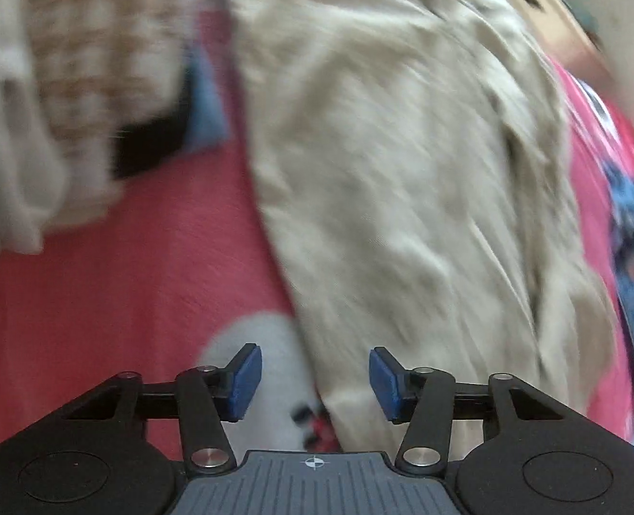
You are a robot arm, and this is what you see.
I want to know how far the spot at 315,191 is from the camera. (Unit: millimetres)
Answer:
160
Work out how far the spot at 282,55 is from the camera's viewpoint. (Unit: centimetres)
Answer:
15.9
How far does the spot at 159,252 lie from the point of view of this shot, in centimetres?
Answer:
13.0
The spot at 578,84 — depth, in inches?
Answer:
20.5
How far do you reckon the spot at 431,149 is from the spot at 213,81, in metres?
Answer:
0.128
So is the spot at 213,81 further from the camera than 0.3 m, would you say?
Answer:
no
